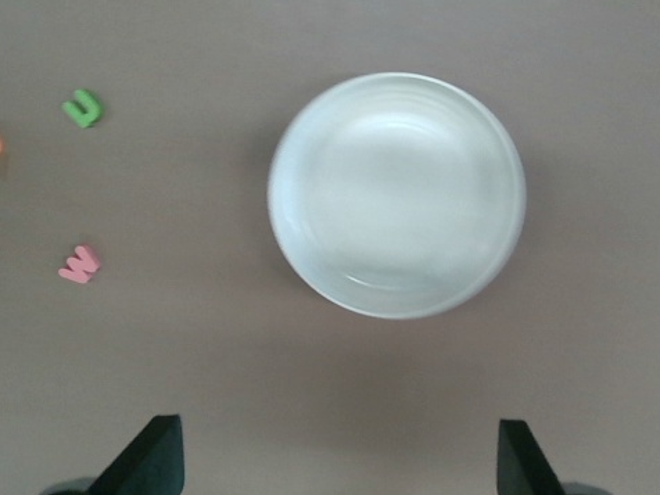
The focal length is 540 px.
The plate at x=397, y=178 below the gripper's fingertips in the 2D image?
nope
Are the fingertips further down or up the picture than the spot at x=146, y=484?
up
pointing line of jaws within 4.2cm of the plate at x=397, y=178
nope
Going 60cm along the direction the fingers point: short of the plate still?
nope
